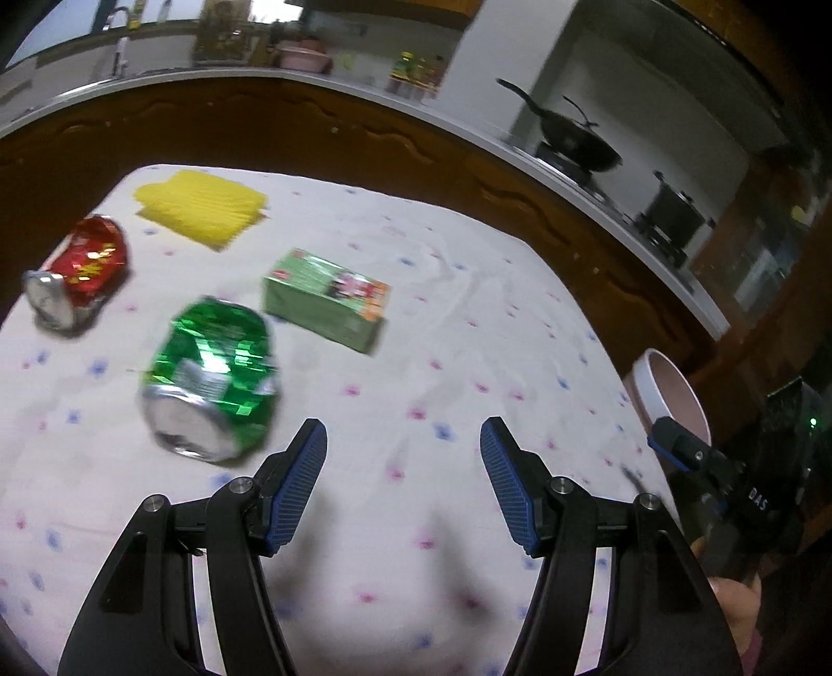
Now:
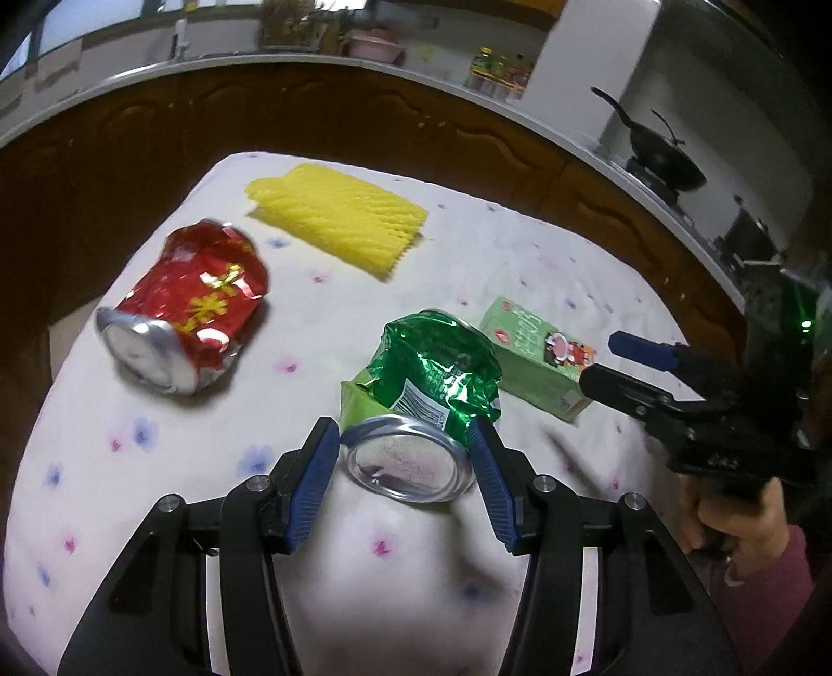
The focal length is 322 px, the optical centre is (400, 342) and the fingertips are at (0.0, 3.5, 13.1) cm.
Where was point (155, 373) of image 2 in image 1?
[52, 313]
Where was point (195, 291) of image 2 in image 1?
[82, 262]
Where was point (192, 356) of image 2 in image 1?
[71, 299]
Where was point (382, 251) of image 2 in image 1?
[219, 229]
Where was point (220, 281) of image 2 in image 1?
[98, 255]
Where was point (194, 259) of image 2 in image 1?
[86, 243]
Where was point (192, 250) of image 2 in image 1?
[85, 237]
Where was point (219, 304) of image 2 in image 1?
[95, 269]
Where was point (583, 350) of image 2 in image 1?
[377, 286]
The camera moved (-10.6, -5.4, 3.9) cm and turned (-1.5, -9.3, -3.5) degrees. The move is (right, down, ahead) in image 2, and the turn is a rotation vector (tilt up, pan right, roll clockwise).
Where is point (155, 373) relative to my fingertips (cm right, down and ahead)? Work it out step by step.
In image 1: (52, 313)
Lens distortion: too large to triangulate
Estimated depth ≈ 11.9 cm
Right of the camera ≈ -11.6 cm
Down from the camera ≈ 1.4 cm
Offset = (right, down, depth) − fingertips = (-11.6, 1.4, 11.9) − (0.0, 3.5, 13.1) = (-11.6, -2.1, -1.2) cm
Would closing now pinch that exact spot? no
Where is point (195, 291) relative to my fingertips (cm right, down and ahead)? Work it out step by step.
In image 1: (82, 262)
Lens distortion: too large to triangulate
Estimated depth ≈ 14.6 cm
Right of the camera ≈ -11.0 cm
Down from the camera ≈ -2.7 cm
Offset = (right, down, depth) − fingertips = (-11.0, -2.7, 14.6) − (0.0, 3.5, 13.1) = (-11.0, -6.2, 1.5) cm
Would closing now pinch that exact spot? no
